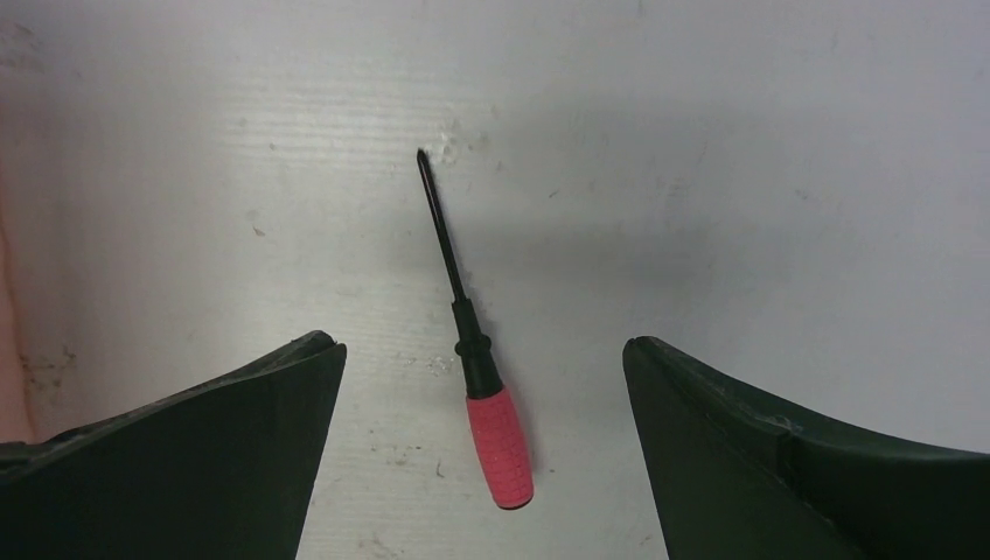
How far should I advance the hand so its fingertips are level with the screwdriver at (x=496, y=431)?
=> The screwdriver at (x=496, y=431) is 0.8 cm ahead.
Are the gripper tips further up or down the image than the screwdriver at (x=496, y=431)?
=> The gripper tips are further up in the image.
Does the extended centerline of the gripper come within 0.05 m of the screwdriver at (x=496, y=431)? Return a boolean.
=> false
